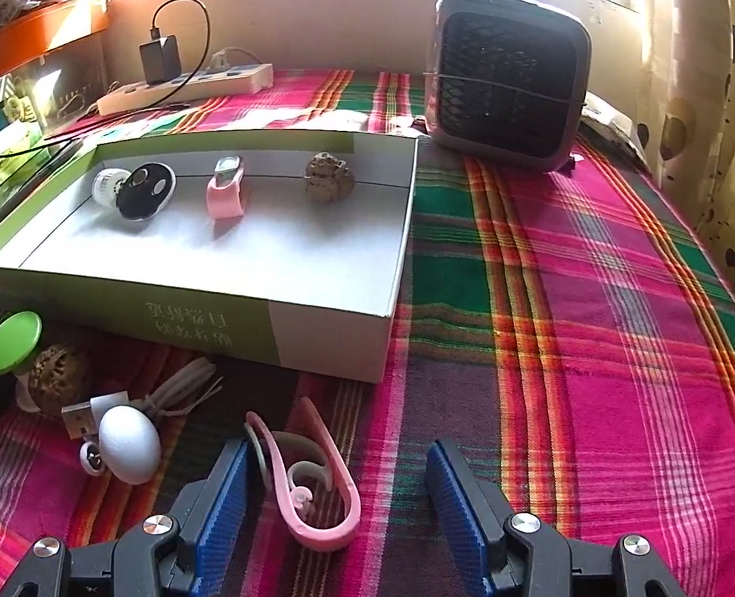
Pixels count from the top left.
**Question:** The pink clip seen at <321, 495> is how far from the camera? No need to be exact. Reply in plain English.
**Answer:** Roughly 11 cm from the viewpoint.

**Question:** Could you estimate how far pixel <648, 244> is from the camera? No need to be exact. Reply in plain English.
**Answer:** About 23 cm.

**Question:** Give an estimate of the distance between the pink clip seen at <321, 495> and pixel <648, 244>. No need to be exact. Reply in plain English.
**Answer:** Roughly 27 cm in a straight line.

